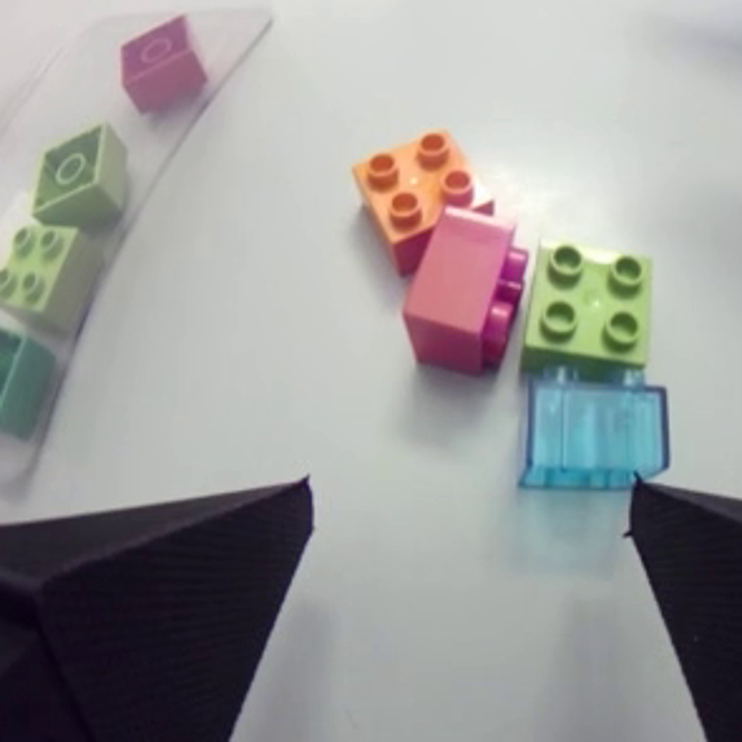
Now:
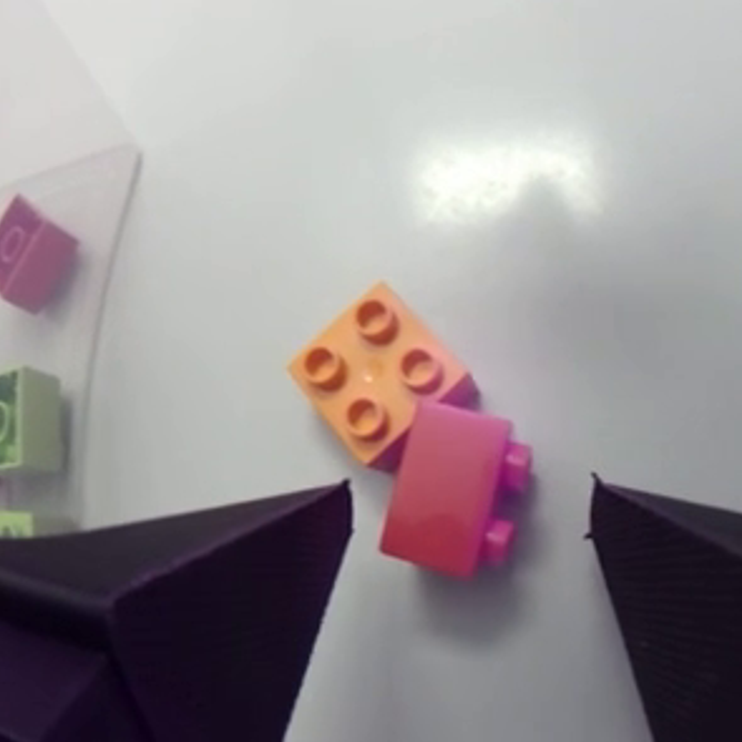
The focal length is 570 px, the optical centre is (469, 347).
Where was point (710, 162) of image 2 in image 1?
[719, 136]
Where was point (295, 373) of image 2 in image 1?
[358, 171]
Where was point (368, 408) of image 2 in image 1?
[409, 200]
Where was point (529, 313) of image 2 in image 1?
[549, 194]
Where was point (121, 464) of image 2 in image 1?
[174, 235]
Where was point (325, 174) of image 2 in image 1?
[417, 70]
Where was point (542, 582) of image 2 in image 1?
[505, 394]
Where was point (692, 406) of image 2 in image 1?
[663, 293]
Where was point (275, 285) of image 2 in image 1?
[353, 132]
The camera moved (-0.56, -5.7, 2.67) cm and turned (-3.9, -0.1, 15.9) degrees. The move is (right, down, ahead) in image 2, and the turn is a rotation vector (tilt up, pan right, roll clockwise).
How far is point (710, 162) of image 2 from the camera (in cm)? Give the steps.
In image 1: (719, 136)
Lens distortion: too large to triangulate
Estimated depth ≈ 15.2 cm
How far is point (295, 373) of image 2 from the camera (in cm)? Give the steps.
In image 1: (358, 171)
Lens distortion: too large to triangulate
Estimated depth ≈ 12.9 cm
